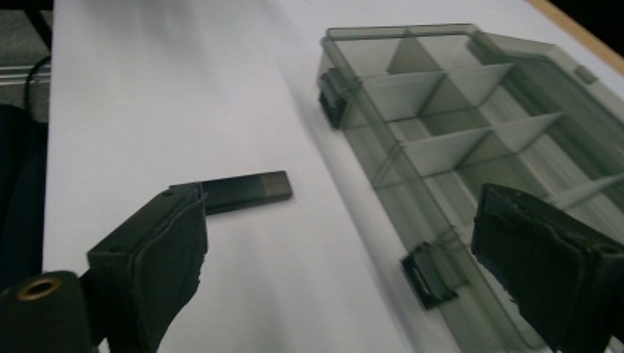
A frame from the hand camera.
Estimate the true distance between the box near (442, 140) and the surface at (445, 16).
9.4in
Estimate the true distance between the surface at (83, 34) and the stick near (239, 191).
6.6in
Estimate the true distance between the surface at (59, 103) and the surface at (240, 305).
6.2in
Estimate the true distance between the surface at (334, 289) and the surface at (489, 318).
2.6in
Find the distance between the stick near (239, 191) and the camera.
6.5in
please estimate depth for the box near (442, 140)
6.7in
